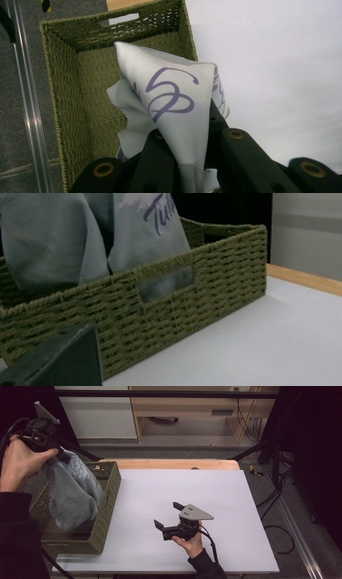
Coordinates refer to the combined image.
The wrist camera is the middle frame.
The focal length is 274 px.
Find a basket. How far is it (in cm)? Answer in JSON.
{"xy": [211, 280], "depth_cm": 39.3}
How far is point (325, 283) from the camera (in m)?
0.535
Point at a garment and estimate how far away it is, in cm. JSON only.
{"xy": [85, 218], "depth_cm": 28.8}
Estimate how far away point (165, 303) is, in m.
0.354
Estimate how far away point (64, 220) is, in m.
0.286
